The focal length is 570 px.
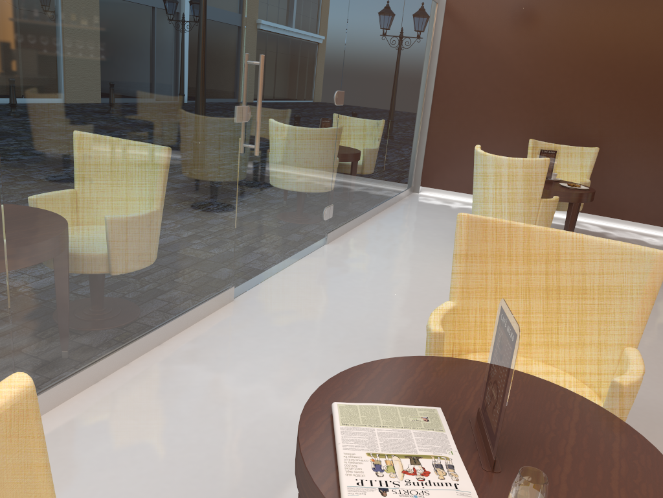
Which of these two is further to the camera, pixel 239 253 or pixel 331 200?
pixel 331 200

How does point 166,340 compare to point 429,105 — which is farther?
point 429,105

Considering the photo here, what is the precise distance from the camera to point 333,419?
1353 mm

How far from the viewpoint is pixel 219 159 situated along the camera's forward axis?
3.31 meters

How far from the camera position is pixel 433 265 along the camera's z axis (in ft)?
16.2

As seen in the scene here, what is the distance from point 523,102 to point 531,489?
282 inches

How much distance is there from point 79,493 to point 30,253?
0.90 m

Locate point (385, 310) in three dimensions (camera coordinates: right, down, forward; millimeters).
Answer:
(364, 413, 3871)

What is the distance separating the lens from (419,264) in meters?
4.92

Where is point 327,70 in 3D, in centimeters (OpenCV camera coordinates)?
(-3, -141, 453)

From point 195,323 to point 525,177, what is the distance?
2.83 m

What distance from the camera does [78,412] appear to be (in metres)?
2.45

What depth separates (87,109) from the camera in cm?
232

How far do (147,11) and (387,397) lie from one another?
79.2 inches

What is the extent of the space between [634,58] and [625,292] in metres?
5.92

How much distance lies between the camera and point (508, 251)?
2.26 meters

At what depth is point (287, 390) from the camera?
2.78m

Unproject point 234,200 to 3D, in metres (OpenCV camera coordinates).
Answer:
(-0.60, -0.30, 3.55)

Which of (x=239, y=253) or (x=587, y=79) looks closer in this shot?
(x=239, y=253)

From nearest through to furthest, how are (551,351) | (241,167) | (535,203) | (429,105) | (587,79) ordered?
(551,351), (241,167), (535,203), (587,79), (429,105)

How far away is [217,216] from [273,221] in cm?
76

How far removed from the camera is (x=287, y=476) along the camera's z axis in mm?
2185

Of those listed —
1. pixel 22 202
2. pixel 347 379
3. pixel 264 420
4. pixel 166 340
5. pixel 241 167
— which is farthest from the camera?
pixel 241 167
